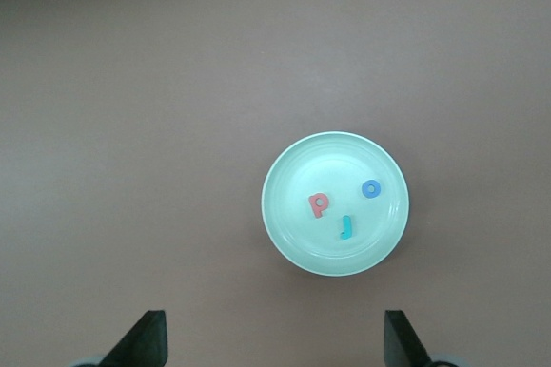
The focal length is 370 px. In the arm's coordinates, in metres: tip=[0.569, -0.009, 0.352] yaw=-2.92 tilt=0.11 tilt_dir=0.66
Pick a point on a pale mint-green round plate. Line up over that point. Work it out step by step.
Pale mint-green round plate: pixel (336, 196)
Going straight down, the gripper lands at: (319, 189)
Gap right in the picture ≈ 0.023 m
Gap up in the picture ≈ -0.010 m
Picture right, in the arm's axes = (cos(yaw), sin(yaw)) = (cos(-2.92), sin(-2.92)) = (-0.976, -0.220)
Picture up, in the arm's axes = (-sin(yaw), cos(yaw)) = (0.220, -0.976)
Move = gap right × picture right + gap up × picture up = 0.023 × (-0.976, -0.220) + (-0.010) × (0.220, -0.976) = (-0.025, 0.005) m
Target = tip + move = (0.569, -0.009) + (-0.025, 0.005) = (0.544, -0.004) m
Distance to move = √((-0.025)² + 0.005²) = 0.025 m
Already lined up (within 0.02 m)? 0.025 ≥ 0.02, so no
